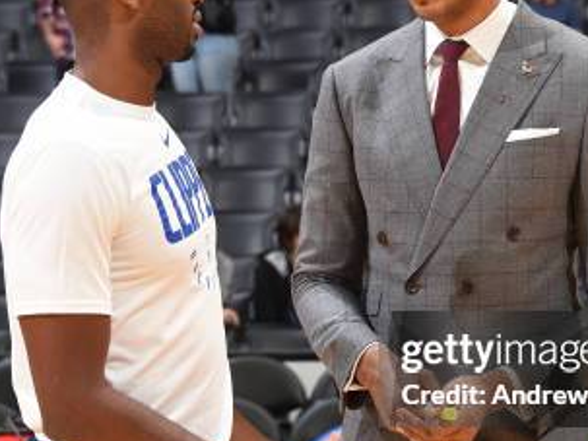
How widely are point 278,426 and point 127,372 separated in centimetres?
381

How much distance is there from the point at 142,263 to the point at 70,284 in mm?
151

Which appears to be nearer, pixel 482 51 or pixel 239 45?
pixel 482 51

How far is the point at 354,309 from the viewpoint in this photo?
2.36 metres

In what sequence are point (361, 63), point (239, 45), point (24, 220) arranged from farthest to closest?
point (239, 45)
point (361, 63)
point (24, 220)

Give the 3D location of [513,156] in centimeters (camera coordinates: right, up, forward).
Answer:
(32, 9, 228)

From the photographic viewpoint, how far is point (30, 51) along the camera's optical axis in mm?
10559

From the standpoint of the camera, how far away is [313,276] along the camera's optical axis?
8.00ft

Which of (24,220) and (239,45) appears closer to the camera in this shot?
(24,220)

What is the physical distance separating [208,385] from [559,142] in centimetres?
62

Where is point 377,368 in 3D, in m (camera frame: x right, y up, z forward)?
(0.12, -0.21, 2.22)

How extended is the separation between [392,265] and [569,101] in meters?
0.35

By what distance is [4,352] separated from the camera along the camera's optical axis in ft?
22.9

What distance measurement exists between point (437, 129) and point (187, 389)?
1.80ft

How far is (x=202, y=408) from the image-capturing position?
2253 millimetres

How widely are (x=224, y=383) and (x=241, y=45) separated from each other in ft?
26.2

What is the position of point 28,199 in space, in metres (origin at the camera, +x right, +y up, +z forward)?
(-0.36, 0.03, 2.08)

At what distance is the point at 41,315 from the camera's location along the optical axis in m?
2.03

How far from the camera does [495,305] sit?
7.45ft

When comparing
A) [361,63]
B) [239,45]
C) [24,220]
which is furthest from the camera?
[239,45]

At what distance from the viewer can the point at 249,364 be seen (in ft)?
20.6

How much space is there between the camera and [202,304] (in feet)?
7.44

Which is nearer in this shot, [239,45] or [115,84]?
[115,84]
